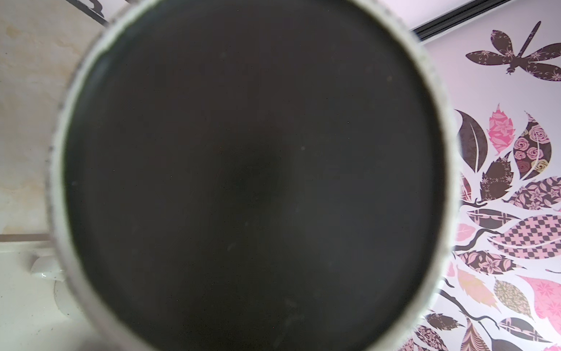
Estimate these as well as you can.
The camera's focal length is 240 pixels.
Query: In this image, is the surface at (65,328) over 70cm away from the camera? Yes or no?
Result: no
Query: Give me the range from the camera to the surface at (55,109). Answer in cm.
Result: The depth is 34.4cm.
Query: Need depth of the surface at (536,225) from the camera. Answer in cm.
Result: Depth: 60.7cm.
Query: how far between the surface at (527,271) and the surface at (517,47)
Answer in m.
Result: It comes to 0.528m.
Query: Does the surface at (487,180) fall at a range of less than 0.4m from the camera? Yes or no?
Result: no
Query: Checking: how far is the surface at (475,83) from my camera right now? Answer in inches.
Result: About 27.5in.
